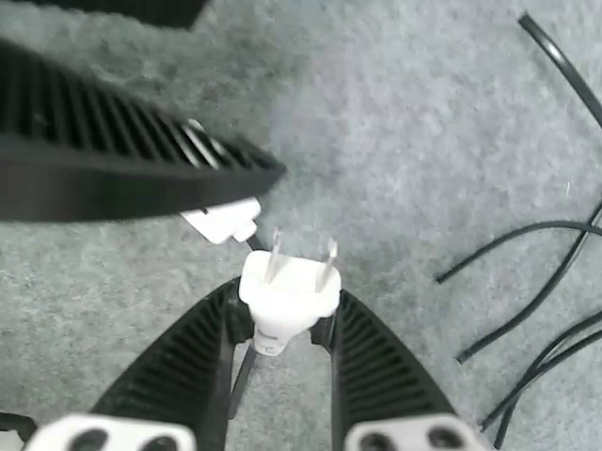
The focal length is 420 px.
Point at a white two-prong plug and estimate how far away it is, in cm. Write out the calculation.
Pixel: (289, 291)
Edges: (239, 287), (338, 304)
Apparent size = √((338 - 239)² + (304 - 287)²) = 100 px
Real size ≈ 2.7 cm
Depth = focal length · real size / apparent size = 420 · 2.7 / 100 = 11.3 cm
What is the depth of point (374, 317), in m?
0.111
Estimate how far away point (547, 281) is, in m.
0.256
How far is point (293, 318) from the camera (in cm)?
11.0
